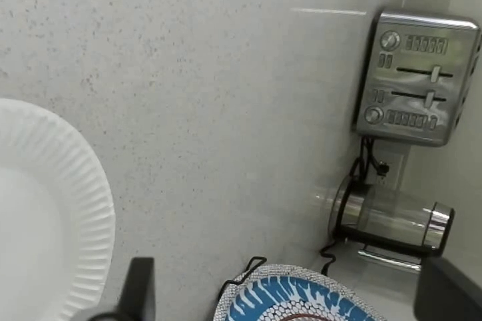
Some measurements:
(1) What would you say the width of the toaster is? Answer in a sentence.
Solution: The width across the toaster works out to 19.4 cm.
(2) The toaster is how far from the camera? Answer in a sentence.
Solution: Relative to the camera, the toaster sits at a depth of 95.7 cm.
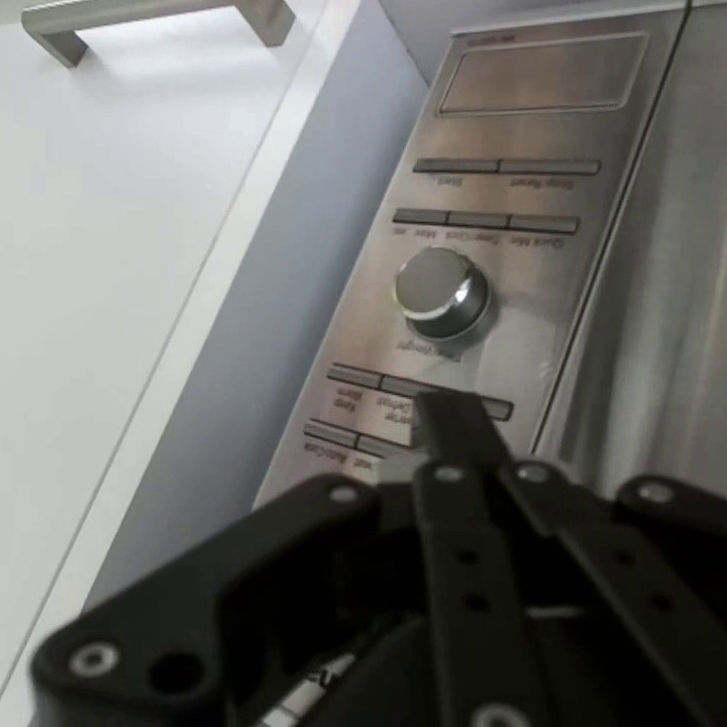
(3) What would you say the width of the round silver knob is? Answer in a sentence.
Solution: The width across the round silver knob works out to 3.1 cm.
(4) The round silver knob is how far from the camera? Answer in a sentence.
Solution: Relative to the camera, the round silver knob sits at a depth of 23.1 cm.
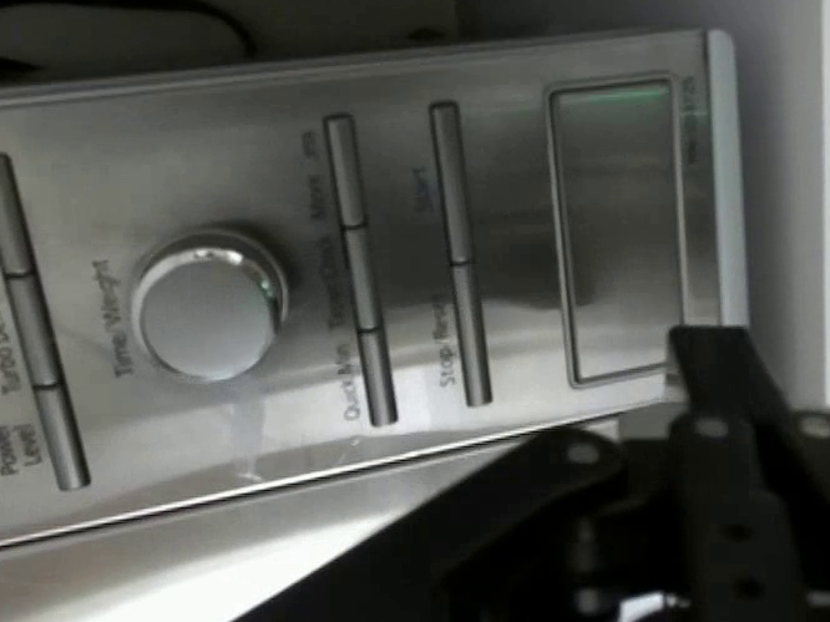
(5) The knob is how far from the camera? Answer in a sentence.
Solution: Relative to the camera, the knob sits at a depth of 17.0 cm.
